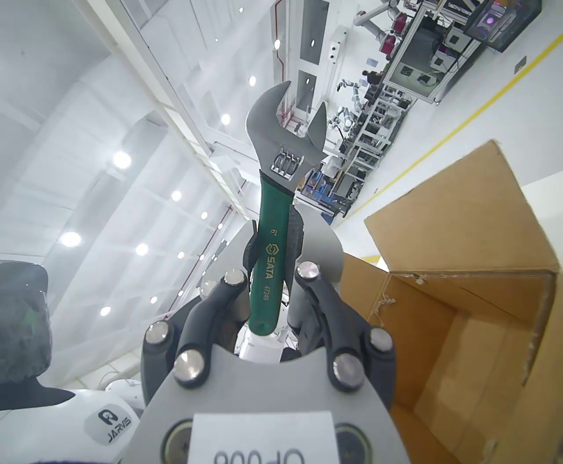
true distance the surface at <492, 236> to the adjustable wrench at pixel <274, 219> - 0.22 m
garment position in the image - Not in frame
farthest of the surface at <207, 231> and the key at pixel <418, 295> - Not in the image
